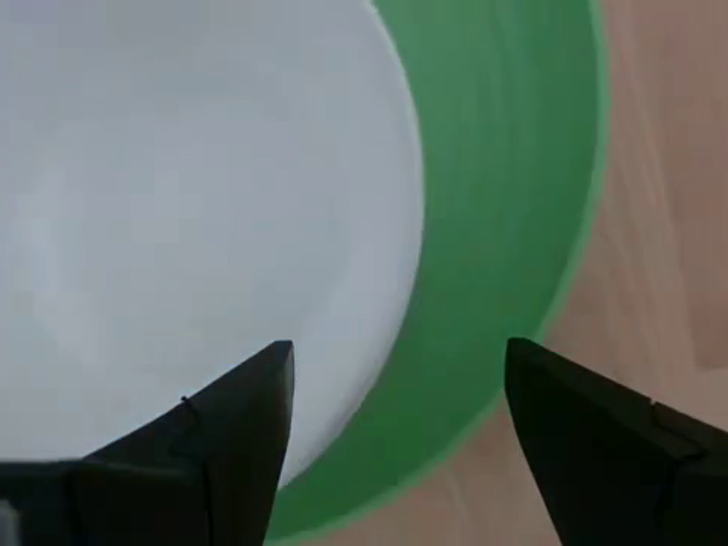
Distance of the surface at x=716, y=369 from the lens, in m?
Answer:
0.153 metres
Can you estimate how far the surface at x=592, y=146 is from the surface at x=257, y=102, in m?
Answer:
0.102 metres
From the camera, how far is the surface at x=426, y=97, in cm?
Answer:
15.1 centimetres
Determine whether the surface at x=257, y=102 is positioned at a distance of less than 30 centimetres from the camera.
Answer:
Yep
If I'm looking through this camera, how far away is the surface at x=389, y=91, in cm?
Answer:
14.8 centimetres
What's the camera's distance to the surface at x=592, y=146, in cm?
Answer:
11.8 centimetres
